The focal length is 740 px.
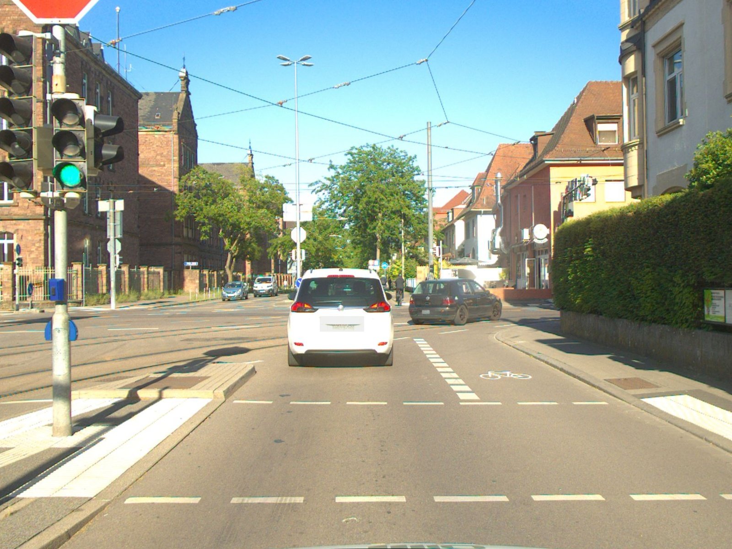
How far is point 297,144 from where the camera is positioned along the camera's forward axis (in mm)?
45279

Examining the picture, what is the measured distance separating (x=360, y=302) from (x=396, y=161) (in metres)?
67.9

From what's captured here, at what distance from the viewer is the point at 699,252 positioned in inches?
411

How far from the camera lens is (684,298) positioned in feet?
35.9

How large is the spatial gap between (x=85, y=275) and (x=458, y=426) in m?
44.0

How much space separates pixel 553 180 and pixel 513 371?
31.2 m

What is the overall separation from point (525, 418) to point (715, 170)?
225 inches

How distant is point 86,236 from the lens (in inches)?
2097

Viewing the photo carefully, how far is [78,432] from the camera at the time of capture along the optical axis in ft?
23.4

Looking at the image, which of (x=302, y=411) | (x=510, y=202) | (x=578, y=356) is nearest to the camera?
(x=302, y=411)

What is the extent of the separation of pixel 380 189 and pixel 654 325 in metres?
66.1

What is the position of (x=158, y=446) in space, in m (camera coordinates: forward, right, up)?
(6.67, -1.85, -1.46)

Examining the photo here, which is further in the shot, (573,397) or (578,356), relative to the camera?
(578,356)

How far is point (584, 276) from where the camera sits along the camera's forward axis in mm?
15647

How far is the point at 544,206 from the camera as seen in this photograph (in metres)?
42.8

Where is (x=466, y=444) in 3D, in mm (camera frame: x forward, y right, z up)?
(6831, 932, -1505)

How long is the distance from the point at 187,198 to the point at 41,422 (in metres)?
72.2

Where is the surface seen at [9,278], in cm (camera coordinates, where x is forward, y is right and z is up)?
(4398, -2092, -21)

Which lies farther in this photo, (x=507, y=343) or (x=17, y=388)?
(x=507, y=343)

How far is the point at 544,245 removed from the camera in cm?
4330

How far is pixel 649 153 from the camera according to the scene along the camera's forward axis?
2051cm

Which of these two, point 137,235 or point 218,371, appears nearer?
point 218,371

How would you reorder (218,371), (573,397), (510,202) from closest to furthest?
(573,397)
(218,371)
(510,202)
